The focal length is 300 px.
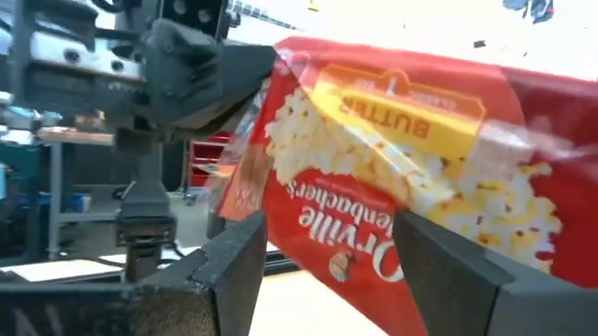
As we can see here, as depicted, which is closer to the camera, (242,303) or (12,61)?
(242,303)

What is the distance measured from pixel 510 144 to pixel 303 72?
3.34 inches

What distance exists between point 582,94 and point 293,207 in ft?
0.332

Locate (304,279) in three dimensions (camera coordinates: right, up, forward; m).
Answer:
(0.007, -0.211, 0.580)

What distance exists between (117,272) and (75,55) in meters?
0.452

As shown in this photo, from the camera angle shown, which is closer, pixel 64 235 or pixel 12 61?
pixel 12 61

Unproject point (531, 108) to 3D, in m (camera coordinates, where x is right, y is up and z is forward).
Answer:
(0.072, 0.019, 0.093)

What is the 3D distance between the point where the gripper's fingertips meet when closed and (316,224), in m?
0.013

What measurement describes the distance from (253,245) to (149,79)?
131mm

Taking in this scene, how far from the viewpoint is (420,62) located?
0.371 ft

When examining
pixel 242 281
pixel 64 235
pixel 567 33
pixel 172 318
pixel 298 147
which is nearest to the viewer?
pixel 172 318

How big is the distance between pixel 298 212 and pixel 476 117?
74mm

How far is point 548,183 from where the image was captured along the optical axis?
8.8cm

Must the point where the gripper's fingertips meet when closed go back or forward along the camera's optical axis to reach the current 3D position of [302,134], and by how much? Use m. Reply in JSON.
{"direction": "forward", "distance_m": 0.021}

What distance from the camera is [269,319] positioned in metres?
0.447

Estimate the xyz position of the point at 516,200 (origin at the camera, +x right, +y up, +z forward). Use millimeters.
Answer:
(65, -9, 91)

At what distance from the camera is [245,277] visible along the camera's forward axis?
0.077m

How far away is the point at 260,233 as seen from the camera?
90mm

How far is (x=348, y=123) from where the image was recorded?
0.120m

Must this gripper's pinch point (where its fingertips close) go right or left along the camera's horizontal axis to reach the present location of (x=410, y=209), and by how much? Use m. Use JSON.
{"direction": "right", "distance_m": 0.027}

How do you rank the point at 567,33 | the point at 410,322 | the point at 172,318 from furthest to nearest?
the point at 567,33 > the point at 410,322 > the point at 172,318

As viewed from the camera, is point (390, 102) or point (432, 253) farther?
point (390, 102)

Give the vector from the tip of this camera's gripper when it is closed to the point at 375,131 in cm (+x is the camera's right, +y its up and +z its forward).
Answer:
(1.8, 3.3, 0.6)

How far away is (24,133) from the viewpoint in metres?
1.866

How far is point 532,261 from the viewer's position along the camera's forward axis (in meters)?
0.086

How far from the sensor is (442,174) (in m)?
0.102
